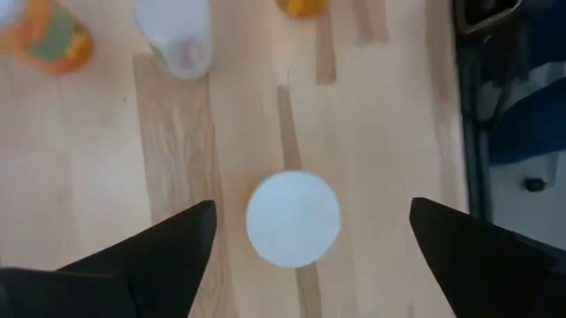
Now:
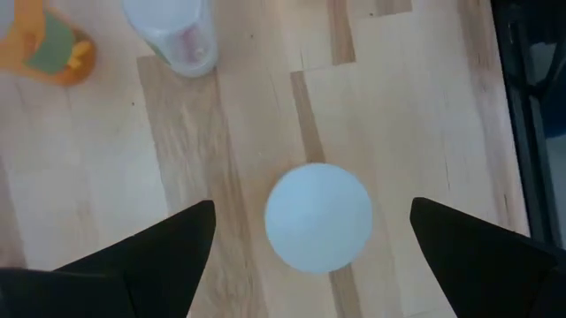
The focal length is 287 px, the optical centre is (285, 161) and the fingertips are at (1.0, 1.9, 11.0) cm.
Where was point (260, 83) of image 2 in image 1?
[248, 92]
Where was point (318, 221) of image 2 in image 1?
[295, 220]
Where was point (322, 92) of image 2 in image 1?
[304, 107]
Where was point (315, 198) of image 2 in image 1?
[294, 200]
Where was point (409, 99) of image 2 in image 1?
[379, 121]
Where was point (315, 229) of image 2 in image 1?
[291, 226]
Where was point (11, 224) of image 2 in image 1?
out of view
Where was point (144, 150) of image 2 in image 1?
[131, 145]
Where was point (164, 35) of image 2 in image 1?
[168, 40]
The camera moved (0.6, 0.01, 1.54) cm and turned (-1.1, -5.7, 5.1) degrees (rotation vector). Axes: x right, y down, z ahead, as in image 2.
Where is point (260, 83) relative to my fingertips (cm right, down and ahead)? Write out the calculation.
Match in image 1: (248, 92)
Lens distortion: small, but the shift is too small to rely on once the turn is undone
Depth ≈ 18.0 cm
Right of the camera = (x - centre x) × depth / focal length = (260 - 285) × 18.0 / 287 = -1.6 cm
Down from the camera = (y - centre y) × depth / focal length = (83 - 161) × 18.0 / 287 = -4.9 cm
Offset = (right, down, depth) - fingertips = (-1.6, -4.9, 18.0) - (1.0, 1.9, 11.0) = (-2.6, -6.8, 7.0) cm
Between the fingers? no
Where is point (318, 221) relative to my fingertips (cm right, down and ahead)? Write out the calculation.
Match in image 1: (295, 220)
Lens distortion: small, but the shift is too small to rely on once the turn is undone
Depth ≈ 11.7 cm
Right of the camera = (x - centre x) × depth / focal length = (318 - 285) × 11.7 / 287 = 1.3 cm
Down from the camera = (y - centre y) × depth / focal length = (221 - 161) × 11.7 / 287 = 2.4 cm
Offset = (right, down, depth) - fingertips = (1.3, 2.4, 11.7) - (1.0, 1.9, 11.0) = (0.3, 0.5, 0.7) cm
Between the fingers? maybe
